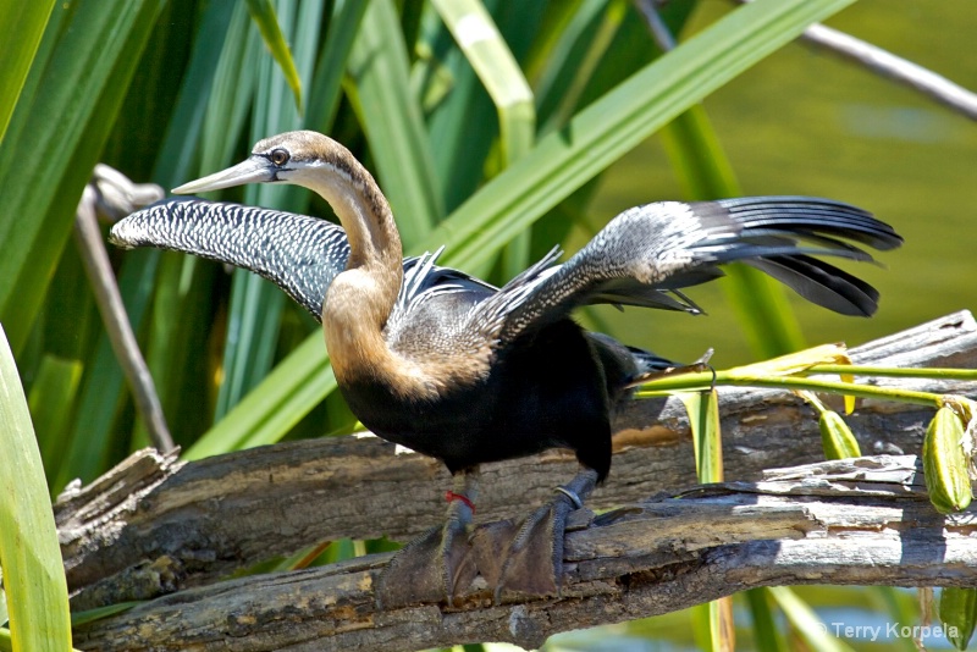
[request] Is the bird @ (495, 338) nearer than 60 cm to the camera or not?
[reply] No.
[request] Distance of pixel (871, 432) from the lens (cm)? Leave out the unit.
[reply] 143.6
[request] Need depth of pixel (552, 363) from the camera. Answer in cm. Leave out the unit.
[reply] 144.7
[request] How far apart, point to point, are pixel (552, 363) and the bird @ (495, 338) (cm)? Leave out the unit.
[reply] 5.9
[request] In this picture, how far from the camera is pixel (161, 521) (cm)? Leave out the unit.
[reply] 147.7
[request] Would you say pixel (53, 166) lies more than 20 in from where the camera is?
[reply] Yes.
